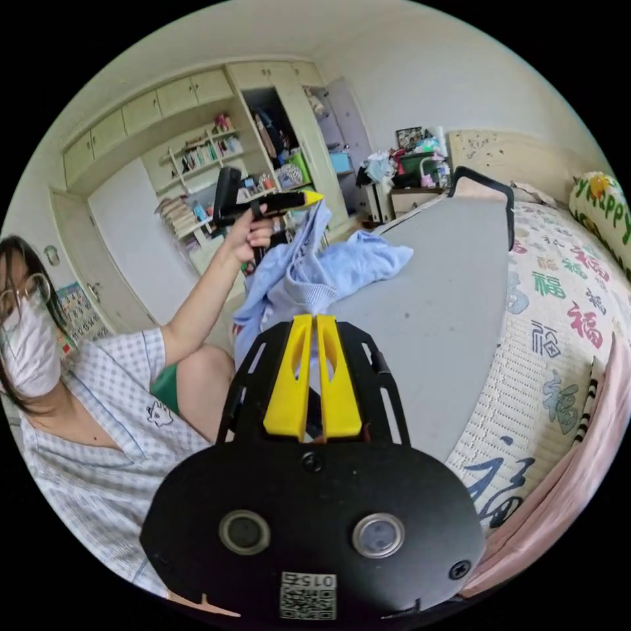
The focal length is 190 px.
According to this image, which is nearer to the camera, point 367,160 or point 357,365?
point 357,365

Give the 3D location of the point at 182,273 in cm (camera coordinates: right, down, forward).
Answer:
(-184.3, -63.1, 212.9)

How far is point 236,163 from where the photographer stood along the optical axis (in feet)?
6.05

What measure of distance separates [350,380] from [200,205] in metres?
2.61

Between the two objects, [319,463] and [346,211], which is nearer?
[319,463]

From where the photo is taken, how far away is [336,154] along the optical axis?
1988mm

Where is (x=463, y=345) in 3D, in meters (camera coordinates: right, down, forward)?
(0.222, 0.040, 0.228)

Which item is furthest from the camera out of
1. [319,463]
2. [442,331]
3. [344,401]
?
[442,331]

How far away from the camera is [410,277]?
0.39m

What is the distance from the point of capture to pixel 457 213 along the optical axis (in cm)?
69.5

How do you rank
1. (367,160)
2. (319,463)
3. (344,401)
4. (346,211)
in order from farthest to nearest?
(346,211) → (367,160) → (344,401) → (319,463)

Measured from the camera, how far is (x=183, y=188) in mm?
1643

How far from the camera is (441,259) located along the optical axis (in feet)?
1.33

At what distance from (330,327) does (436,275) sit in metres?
0.38

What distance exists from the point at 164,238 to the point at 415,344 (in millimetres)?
2884

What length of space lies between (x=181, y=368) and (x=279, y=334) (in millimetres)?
445

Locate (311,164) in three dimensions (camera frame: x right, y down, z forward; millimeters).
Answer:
(-58, -1923, 1856)

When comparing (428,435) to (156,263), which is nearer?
(428,435)

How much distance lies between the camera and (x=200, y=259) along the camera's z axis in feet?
5.71

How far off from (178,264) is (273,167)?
1.76 meters

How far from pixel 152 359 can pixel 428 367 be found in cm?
52.1

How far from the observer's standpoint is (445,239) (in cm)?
49.0

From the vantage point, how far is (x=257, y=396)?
0.227 ft
